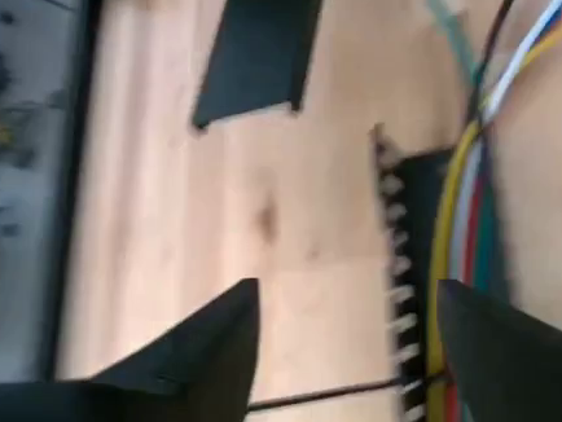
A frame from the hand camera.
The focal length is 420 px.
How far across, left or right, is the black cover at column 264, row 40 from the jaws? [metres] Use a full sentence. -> The horizontal offset in the image from the tool tip to the black cover at column 264, row 40 is 0.031m left.
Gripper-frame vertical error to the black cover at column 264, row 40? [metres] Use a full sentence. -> For the arm to point straight at the black cover at column 264, row 40, its up/down shift in the gripper's own frame is 0.068m up.
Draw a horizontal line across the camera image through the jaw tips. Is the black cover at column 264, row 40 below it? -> No.
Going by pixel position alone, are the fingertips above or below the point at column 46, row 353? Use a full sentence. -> The fingertips appear above the point at column 46, row 353 in the picture.
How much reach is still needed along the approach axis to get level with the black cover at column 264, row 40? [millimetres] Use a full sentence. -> Measured along the approach axis, the fingertips are short of the black cover at column 264, row 40 by 87mm.
